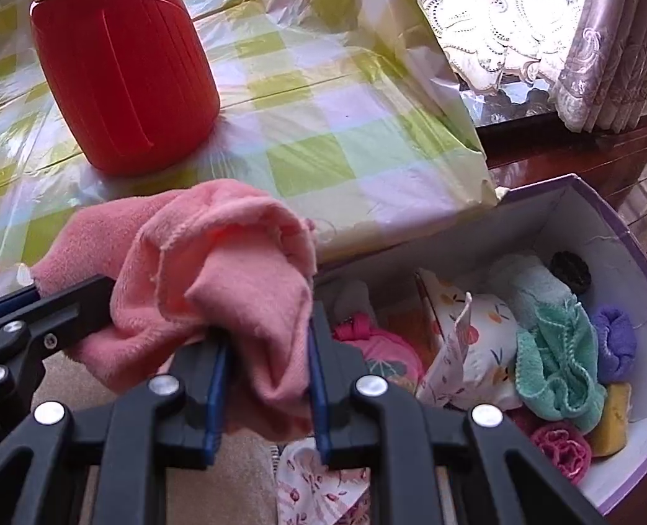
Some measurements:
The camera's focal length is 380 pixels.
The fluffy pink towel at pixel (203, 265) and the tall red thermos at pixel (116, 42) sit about 7 inches from each other.
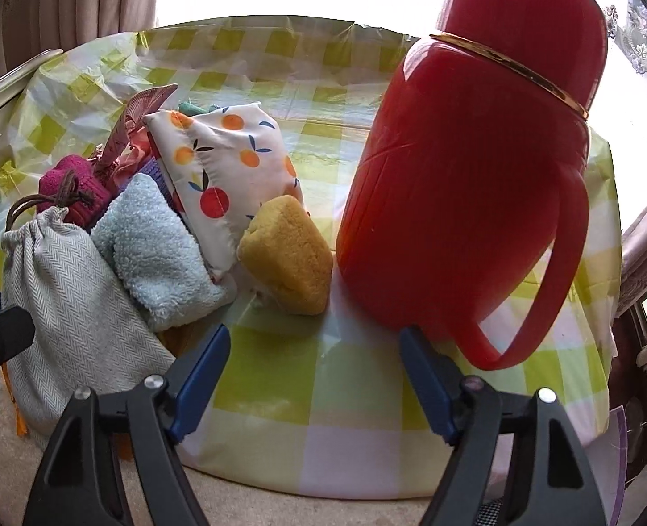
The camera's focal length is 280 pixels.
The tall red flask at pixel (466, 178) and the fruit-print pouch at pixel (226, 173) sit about 5 inches from each other.
